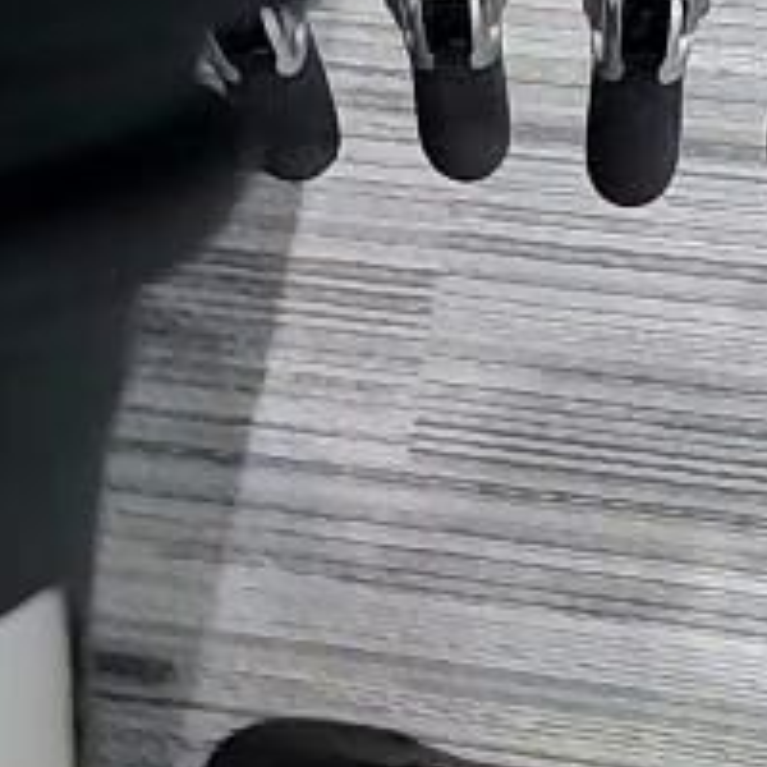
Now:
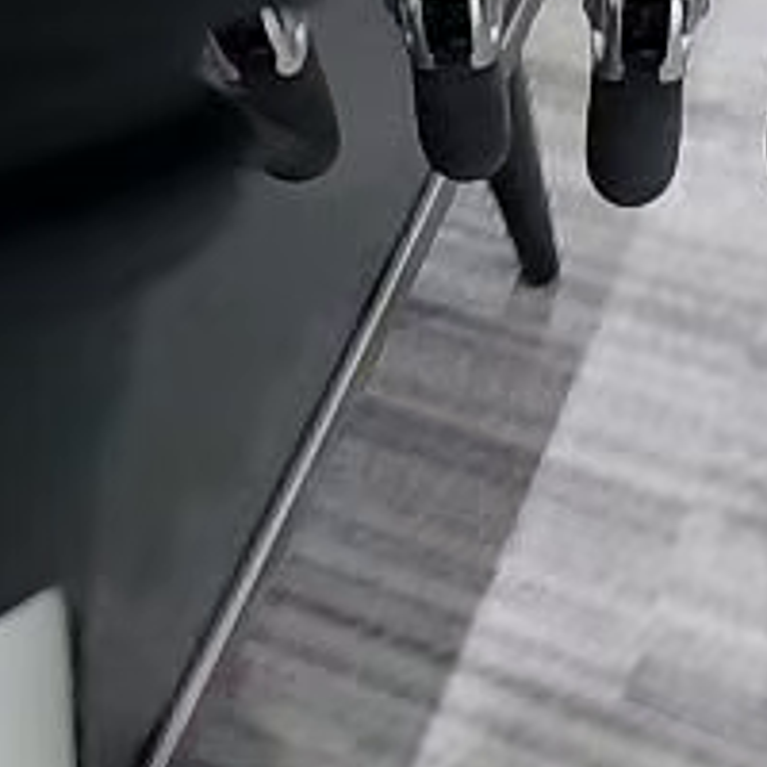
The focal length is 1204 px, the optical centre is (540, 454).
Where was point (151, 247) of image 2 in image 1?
on the gripper
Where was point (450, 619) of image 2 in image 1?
[230, 423]
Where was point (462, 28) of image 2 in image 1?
on the gripper
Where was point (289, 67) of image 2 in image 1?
on the gripper
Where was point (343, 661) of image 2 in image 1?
[136, 483]
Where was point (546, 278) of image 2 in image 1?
hidden
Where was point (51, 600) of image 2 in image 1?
on the gripper
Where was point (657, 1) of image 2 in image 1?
on the gripper
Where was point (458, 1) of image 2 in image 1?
on the gripper
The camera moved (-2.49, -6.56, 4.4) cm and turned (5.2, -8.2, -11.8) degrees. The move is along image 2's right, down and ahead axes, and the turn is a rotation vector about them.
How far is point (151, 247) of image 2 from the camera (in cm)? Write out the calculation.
Same point in image 1: it moves with the camera, so can't triangulate
Depth ≈ 7.0 cm
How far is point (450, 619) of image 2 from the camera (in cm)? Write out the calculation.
Same point in image 1: (230, 423)
Lens distortion: small
Without the rotation = (230, 423) rotated by (-5.2, 8.2, 11.8) degrees = (409, 487)
Parallax in y = 487 − 619 = -132 px
Pixels from centre = 487 − 454 = 33 px
Depth = (focal length × move down − pixels from centre × move ahead) ÷ parallax = (1204 × (-6.56) − 33 × 4.4) ÷ (-132) = (-7898.24 − 145.2) ÷ (-132) = -8043.44 ÷ (-132) = 60.9 cm
